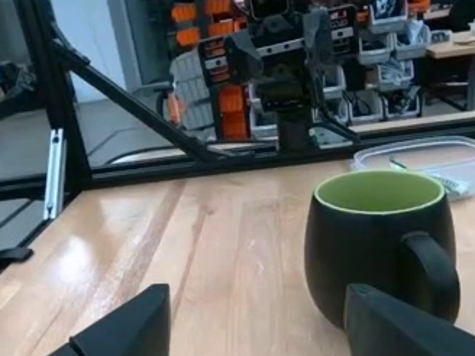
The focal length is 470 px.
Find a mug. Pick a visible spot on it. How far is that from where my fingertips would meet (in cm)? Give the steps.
Where the fingertips would meet: at (256, 301), depth ≈ 10.9 cm
Mug: at (380, 239), depth ≈ 28.4 cm
Forward = object depth - fingertip depth = 28.4 - 10.9 = 17.5 cm
Right of the fingertips ≈ 9.2 cm
Down from the fingertips ≈ -0.8 cm
Total distance = sqrt(forward^2 + right^2 + down^2) = sqrt(17.5^2 + 9.2^2 + (-0.8)^2) = 19.8 cm
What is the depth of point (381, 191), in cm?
35.0
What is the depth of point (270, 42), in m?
0.537
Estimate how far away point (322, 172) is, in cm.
67.3
